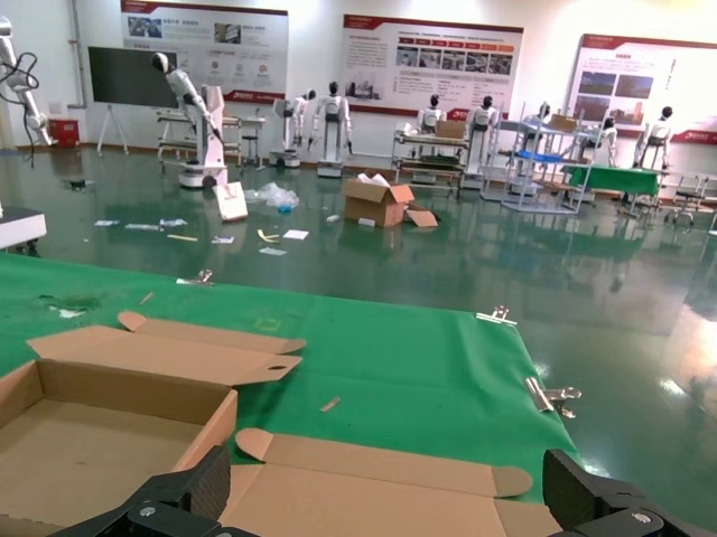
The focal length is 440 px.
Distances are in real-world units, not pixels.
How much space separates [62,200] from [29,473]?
4851 millimetres

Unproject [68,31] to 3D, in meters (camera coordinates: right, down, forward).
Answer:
(-4.019, -3.305, 5.974)

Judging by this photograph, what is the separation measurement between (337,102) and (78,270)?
215.25 inches

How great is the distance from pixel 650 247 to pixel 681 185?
213.9 cm

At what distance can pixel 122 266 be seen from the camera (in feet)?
9.862

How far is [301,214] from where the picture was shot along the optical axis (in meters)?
4.657

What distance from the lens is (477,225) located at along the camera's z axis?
15.088 ft

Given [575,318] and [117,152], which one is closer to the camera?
[575,318]

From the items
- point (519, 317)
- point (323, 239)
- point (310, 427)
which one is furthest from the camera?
point (323, 239)

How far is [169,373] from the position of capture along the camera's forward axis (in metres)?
0.505

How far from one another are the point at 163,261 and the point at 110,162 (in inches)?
148.56

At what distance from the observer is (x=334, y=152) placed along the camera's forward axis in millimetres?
6185

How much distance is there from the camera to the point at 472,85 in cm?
599.9

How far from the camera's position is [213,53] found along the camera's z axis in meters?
6.022

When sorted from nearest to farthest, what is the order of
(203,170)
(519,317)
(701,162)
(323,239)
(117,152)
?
(519,317), (323,239), (203,170), (701,162), (117,152)

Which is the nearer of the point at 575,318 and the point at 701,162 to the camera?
the point at 575,318

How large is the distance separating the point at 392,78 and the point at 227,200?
3167 mm

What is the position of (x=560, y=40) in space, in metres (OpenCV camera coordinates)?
(2.633, -3.044, 5.723)

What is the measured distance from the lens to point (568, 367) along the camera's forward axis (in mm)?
2142

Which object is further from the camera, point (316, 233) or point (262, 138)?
point (262, 138)

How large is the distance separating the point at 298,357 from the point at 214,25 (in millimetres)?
6616

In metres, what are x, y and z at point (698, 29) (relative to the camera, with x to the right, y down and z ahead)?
(4.297, -3.084, 5.534)

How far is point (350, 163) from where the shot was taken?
21.050ft
